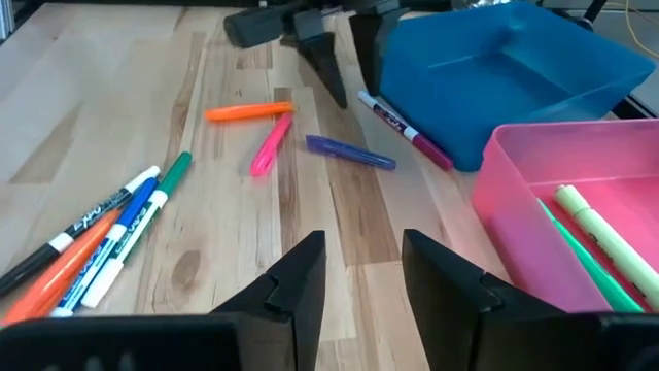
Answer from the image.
The gap between the jaw tips and the orange marker at (x=35, y=305) is about 0.22 metres.
To center on the blue marker at (x=69, y=302), the arm must translate left.
From the fingertips, the distance to the purple-capped marker at (x=321, y=144) comes to 0.21 metres.
Moving straight along its axis, the tool tip reaches the level of the pink marker at (x=264, y=160) after 0.19 metres.
Compared with the fingertips, the pink marker at (x=264, y=160) sits off to the side by 0.07 metres to the left.
Counting only the direction the gripper points, the blue marker at (x=69, y=302) is ahead of the jaw tips by 0.07 metres.
Pointing the TCP at the blue marker at (x=69, y=302) means moving it in the image down.
